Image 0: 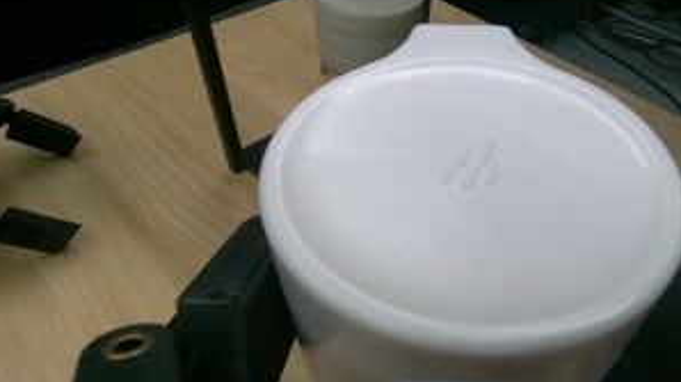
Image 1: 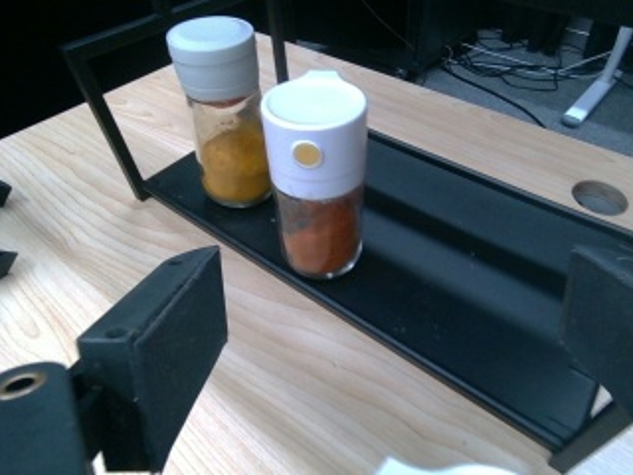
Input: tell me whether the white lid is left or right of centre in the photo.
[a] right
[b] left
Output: b
